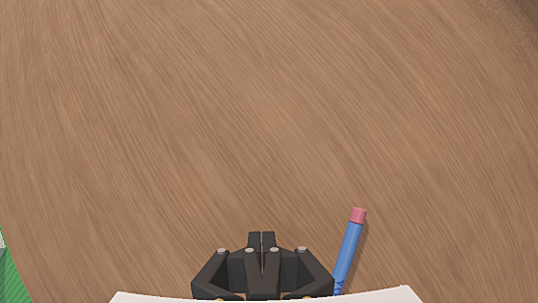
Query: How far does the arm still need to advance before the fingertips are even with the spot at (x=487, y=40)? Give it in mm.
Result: 18 millimetres
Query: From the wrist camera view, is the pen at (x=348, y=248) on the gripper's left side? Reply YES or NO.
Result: NO
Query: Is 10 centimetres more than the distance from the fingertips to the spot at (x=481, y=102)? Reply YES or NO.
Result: NO
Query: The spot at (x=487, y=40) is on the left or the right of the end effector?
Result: Right
